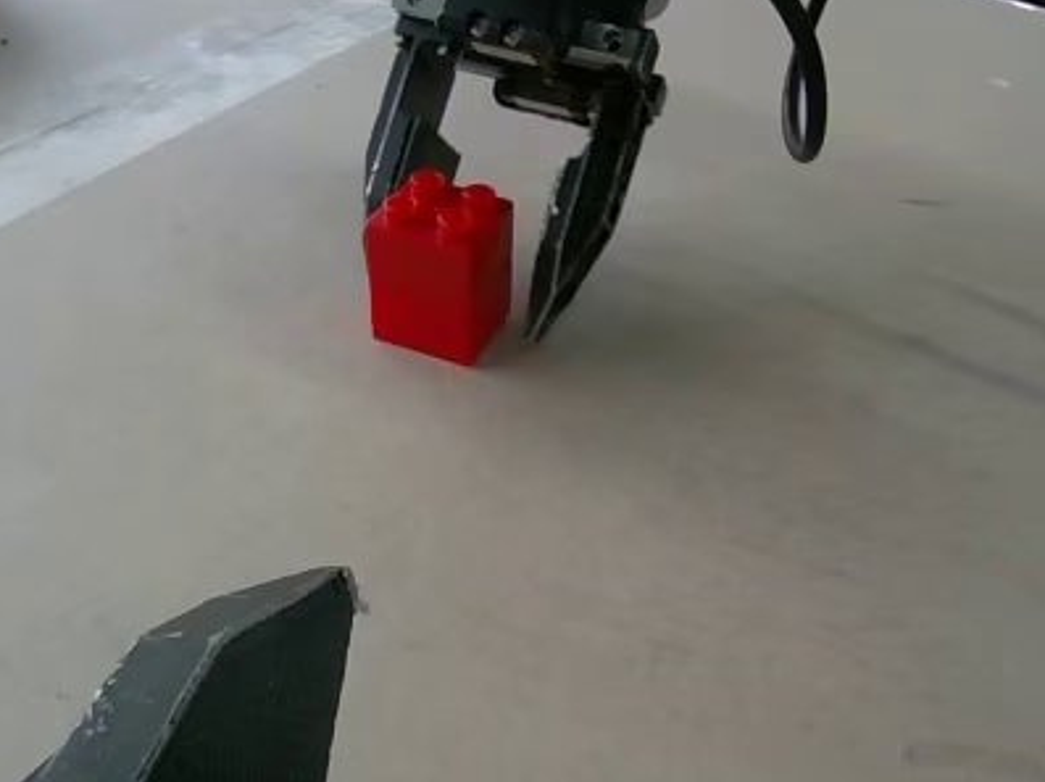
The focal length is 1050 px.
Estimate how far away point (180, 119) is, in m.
0.38
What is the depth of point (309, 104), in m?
0.40
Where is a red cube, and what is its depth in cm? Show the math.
Position in the image: (440, 243)
Edges: (433, 352), (441, 173)
Span in the image = √((441 - 433)² + (352 - 173)²) = 179 px
Physical span ≈ 4.8 cm
Distance from the camera = focal length · physical span / span in the image = 1050 · 4.8 / 179 = 28.2 cm
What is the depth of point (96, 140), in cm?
35.9
